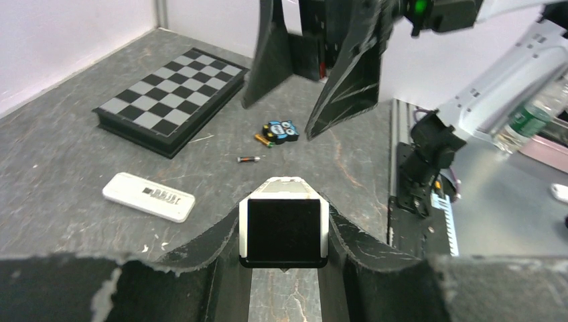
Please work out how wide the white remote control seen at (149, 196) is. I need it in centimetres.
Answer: Roughly 4.6 centimeters
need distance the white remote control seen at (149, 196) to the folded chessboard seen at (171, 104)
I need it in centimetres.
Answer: Roughly 20.9 centimeters
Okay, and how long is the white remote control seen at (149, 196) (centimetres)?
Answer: Roughly 13.2 centimeters
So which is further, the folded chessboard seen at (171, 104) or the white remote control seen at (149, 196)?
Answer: The folded chessboard
